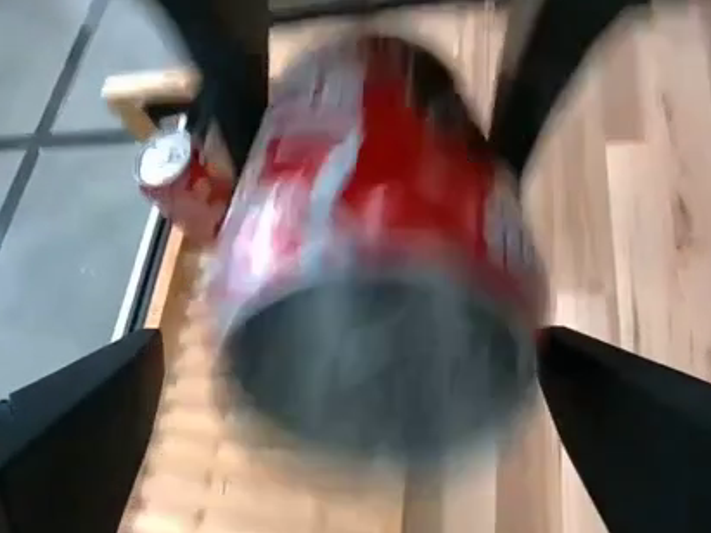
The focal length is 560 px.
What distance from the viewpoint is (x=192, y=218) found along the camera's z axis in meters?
0.487

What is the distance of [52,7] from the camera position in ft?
7.934

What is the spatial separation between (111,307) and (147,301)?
1.172 metres

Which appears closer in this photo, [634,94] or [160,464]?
[160,464]

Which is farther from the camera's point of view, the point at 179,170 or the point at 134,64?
the point at 134,64

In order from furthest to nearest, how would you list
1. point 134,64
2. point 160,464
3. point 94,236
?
point 134,64, point 94,236, point 160,464

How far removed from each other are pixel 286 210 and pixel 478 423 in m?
0.053

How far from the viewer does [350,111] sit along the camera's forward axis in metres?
0.116

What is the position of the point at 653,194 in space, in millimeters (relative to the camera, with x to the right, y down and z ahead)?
(247, -60, 489)

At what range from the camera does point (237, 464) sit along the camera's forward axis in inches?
18.00

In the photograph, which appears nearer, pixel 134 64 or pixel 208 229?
pixel 208 229

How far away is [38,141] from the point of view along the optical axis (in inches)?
79.39

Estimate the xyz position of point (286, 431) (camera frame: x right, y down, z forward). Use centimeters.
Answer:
(-1.4, 3.2, 10.8)

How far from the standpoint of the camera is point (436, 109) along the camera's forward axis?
4.84 inches

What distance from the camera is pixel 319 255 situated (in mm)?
86

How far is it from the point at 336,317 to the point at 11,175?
7.506 ft

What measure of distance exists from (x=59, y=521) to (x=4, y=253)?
207.0cm

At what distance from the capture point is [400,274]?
3.44 inches

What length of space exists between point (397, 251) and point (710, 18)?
61.9cm

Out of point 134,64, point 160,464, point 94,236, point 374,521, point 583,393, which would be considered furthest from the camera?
point 134,64

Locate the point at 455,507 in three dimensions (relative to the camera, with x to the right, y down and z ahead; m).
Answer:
(0.071, 0.174, 0.414)

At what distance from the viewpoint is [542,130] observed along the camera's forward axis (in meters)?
0.145

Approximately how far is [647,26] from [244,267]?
0.608 metres
